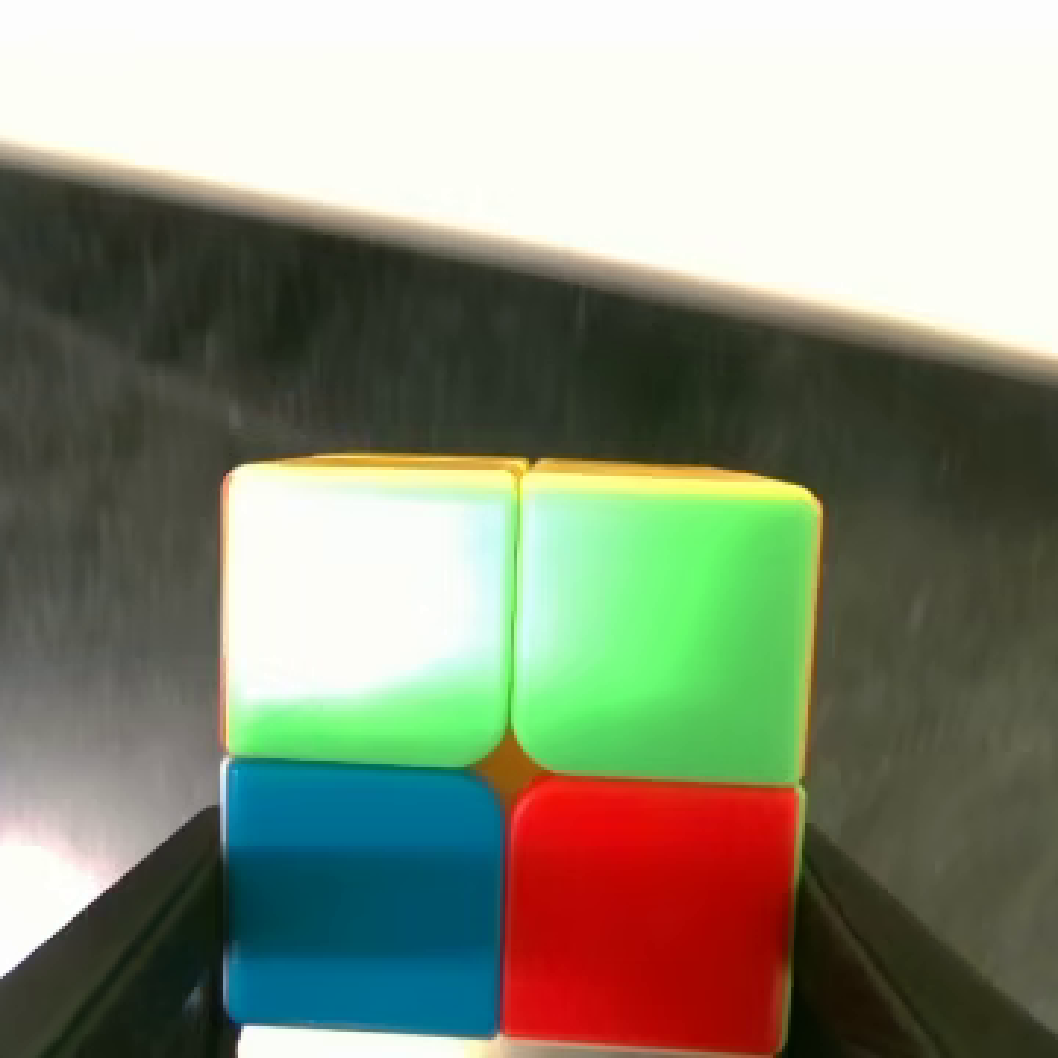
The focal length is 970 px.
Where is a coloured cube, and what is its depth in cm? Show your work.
Pixel: (650, 871)
Edges: (505, 907), (790, 922)
Size in the image = sqrt((790 - 505)**2 + (922 - 907)**2) = 285 px
Actual size ~ 2.4 cm
Distance from the camera = focal length * actual size / size in the image = 970 * 2.4 / 285 = 8.2 cm
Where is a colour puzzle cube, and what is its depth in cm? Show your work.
Pixel: (521, 627)
Edges: (225, 733), (803, 766)
Size in the image = sqrt((803 - 225)**2 + (766 - 733)**2) = 579 px
Actual size ~ 4.9 cm
Distance from the camera = focal length * actual size / size in the image = 970 * 4.9 / 579 = 8.2 cm
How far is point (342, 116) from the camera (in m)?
0.171
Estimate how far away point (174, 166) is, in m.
0.167
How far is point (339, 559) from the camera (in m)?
0.081
